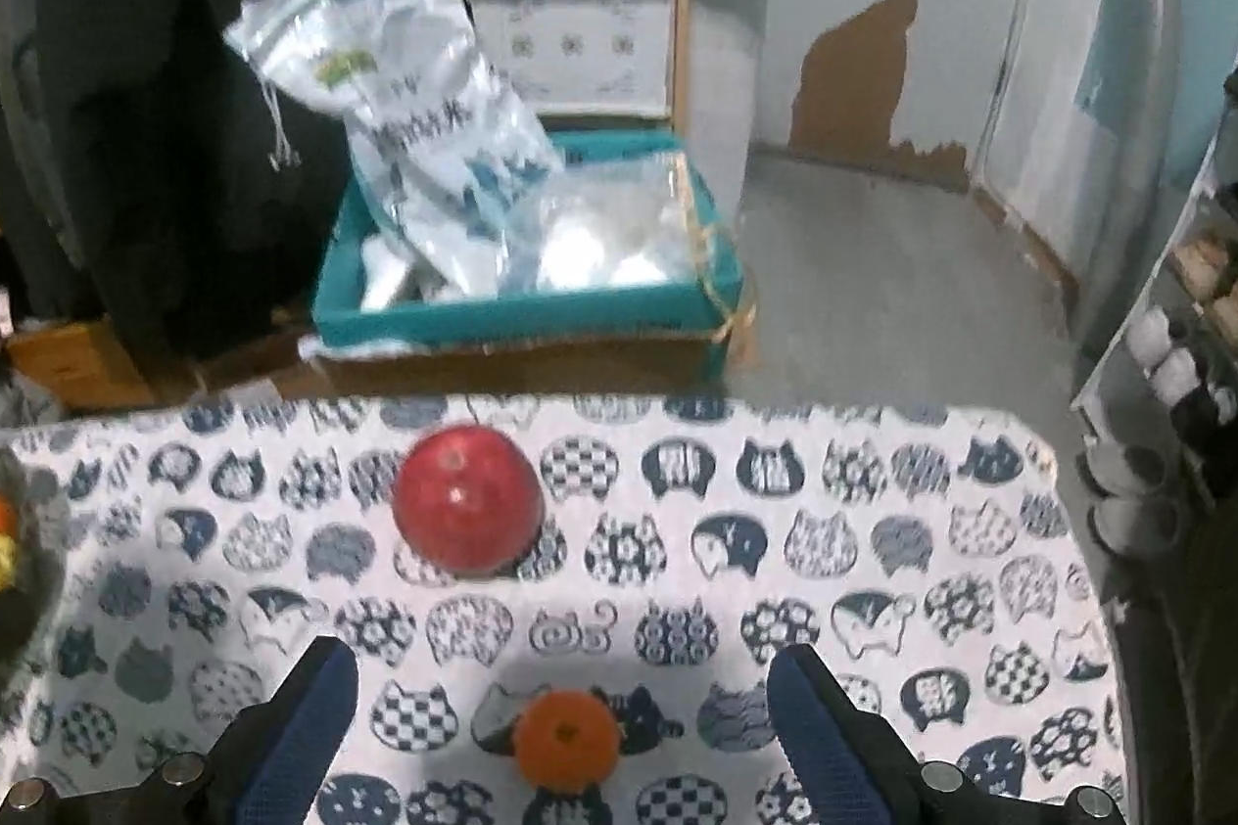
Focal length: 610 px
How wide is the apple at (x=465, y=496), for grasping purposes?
7.0 cm
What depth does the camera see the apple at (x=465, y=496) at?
26.2 cm
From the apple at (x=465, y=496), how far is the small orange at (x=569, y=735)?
11.1 cm
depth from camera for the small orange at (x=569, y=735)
23.0 cm
